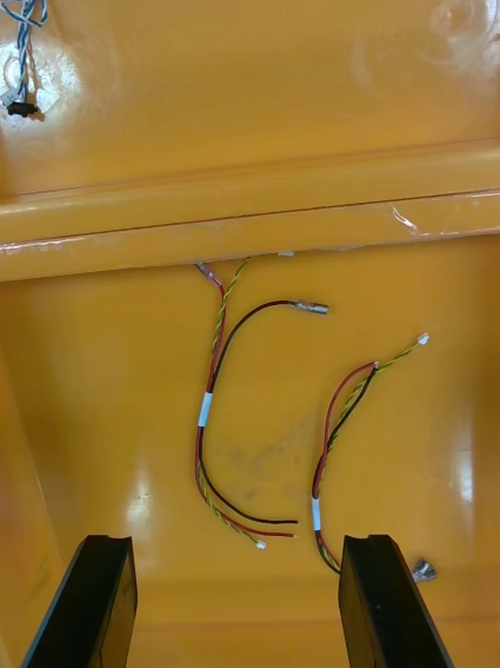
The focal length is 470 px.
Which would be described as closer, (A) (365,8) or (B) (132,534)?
(A) (365,8)

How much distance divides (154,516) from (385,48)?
0.30m

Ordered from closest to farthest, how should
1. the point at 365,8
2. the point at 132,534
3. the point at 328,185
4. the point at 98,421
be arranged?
the point at 328,185 < the point at 365,8 < the point at 98,421 < the point at 132,534

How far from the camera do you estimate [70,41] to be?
21.7 centimetres

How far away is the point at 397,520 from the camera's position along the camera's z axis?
300 millimetres

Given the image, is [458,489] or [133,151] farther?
[458,489]

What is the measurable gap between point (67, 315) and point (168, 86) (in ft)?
0.44

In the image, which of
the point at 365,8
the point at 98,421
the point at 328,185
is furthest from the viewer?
the point at 98,421

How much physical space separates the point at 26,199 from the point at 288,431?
189 mm

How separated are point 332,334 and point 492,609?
0.751 feet

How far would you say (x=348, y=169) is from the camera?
17.3cm

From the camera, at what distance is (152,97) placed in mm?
224

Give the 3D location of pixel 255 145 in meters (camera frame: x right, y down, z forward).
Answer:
(0.003, -0.094, 0.230)

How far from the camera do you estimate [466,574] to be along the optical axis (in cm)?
31.2

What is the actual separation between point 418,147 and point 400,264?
2.29 inches

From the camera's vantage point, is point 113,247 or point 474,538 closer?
point 113,247

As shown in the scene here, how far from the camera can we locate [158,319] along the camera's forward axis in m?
0.26

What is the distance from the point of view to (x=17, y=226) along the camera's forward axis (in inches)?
7.28

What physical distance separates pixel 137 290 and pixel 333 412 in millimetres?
134

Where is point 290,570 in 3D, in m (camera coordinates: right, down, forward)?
(0.027, 0.160, 0.316)

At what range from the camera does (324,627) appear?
327 millimetres

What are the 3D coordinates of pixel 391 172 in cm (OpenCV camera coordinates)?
(5.3, -6.0, 17.3)

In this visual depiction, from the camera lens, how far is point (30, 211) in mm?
183
